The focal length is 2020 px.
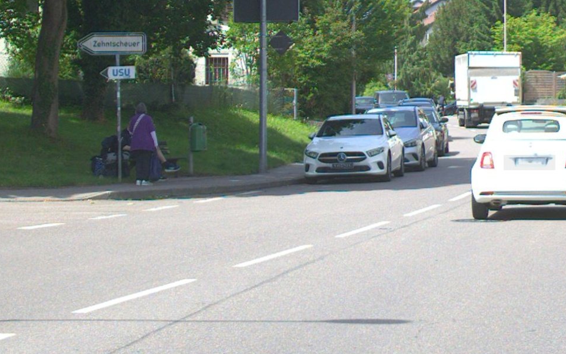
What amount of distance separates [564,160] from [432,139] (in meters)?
21.1

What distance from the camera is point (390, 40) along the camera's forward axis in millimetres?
74231

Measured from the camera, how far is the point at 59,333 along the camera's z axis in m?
13.5

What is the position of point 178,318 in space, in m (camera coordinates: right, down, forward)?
(-0.74, 1.00, 14.43)

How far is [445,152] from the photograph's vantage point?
157ft

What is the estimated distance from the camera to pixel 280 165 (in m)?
45.2

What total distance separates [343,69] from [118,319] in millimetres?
58185

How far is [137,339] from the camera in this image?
13217 mm

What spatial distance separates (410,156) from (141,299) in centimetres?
2685

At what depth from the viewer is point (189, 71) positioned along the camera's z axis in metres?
60.2

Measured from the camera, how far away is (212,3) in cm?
5330

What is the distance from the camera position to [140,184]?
37787mm

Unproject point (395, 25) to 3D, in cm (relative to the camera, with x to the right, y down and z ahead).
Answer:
(416, -555, 7445)

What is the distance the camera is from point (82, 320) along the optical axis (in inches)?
563

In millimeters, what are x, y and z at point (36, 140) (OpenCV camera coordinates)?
(-5067, -744, 41646)
